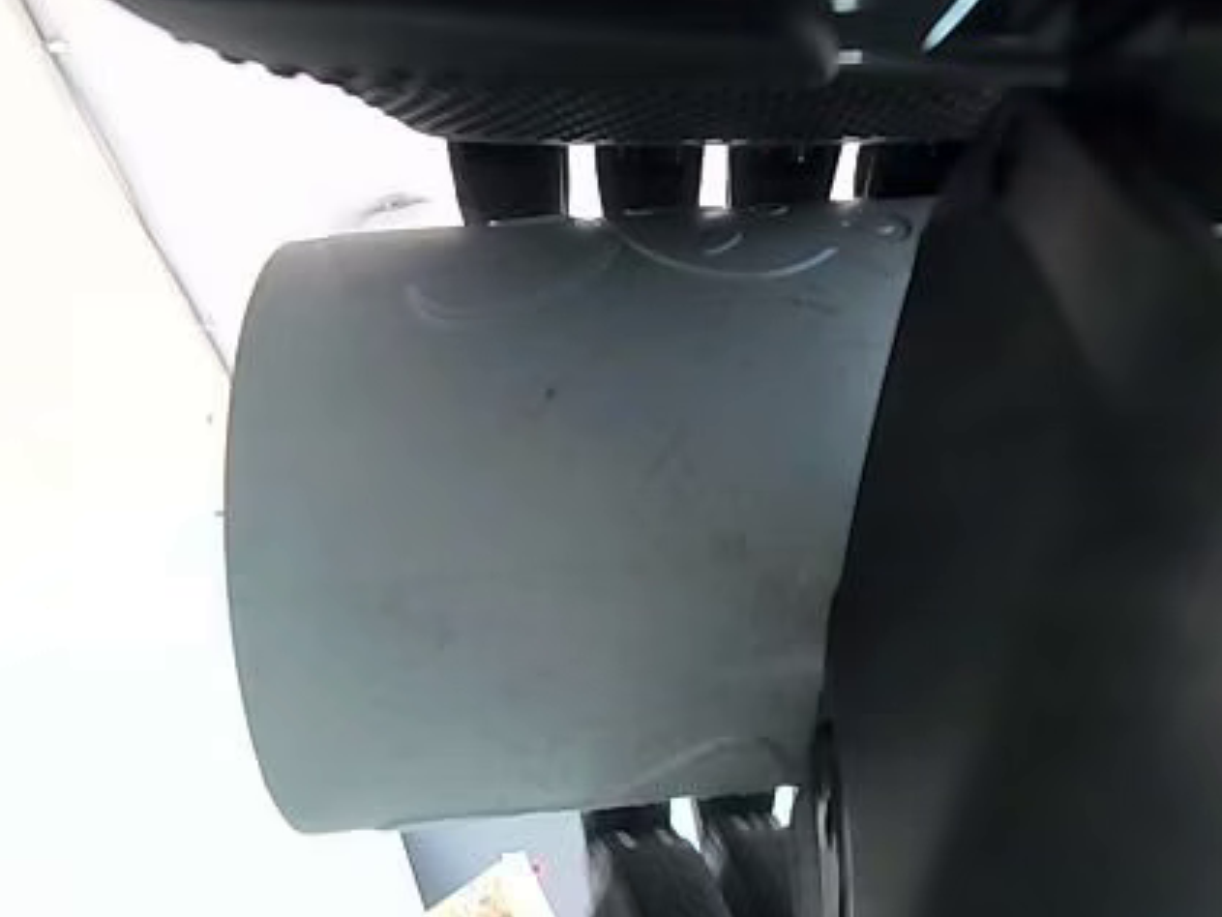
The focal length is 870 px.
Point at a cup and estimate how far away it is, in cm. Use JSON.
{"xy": [544, 549], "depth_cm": 7.8}
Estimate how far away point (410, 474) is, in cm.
8.0
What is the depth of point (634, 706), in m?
0.081
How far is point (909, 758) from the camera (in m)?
0.063
